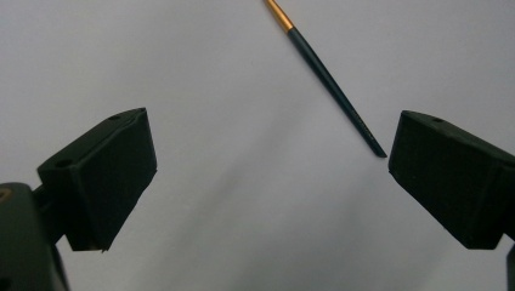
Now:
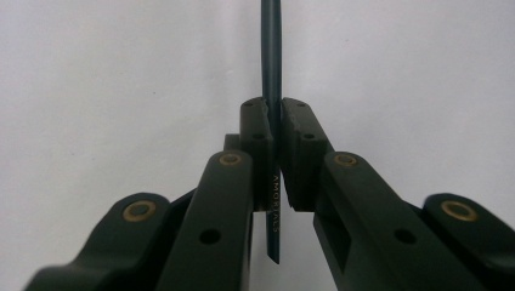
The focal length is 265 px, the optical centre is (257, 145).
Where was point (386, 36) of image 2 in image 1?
[419, 33]
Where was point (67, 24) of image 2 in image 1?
[199, 17]
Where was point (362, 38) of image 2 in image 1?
[401, 33]
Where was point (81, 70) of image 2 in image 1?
[206, 45]
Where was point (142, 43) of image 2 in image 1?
[247, 30]
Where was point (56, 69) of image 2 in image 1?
[190, 44]
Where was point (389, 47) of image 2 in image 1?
[421, 41]
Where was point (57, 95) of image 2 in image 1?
[189, 60]
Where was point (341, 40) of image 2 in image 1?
[385, 34]
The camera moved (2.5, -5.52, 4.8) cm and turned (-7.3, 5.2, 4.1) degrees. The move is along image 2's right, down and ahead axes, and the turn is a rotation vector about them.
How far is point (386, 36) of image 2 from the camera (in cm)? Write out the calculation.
Match in image 1: (419, 33)
Lens distortion: small
With the camera's turn undone = (419, 33) rotated by (7.3, -5.2, -4.1) degrees = (387, -13)
Disparity in y = -13 − 36 = -49 px
Pixels from centre = -13 − 145 = -158 px
Depth = (focal length × move down − pixels from centre × move ahead) ÷ disparity = (265 × (-5.52) − (-158) × 4.8) ÷ (-49) = (-1462.8 − (-758.4)) ÷ (-49) = -704.4 ÷ (-49) = 14.4 cm
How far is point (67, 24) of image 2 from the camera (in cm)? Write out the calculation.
Match in image 1: (199, 17)
Lens distortion: small
With the camera's turn undone = (199, 17) rotated by (7.3, -5.2, -4.1) degrees = (156, -26)
Disparity in x = 156 − 67 = 89 px
Pixels from centre = 156 − 257 = -101 px
Depth = (focal length × move right − pixels from centre × move ahead) ÷ disparity = (265 × 2.5 − (-101) × 4.8) ÷ 89 = (662.5 − (-484.8)) ÷ 89 = 1147.3 ÷ 89 = 12.9 cm
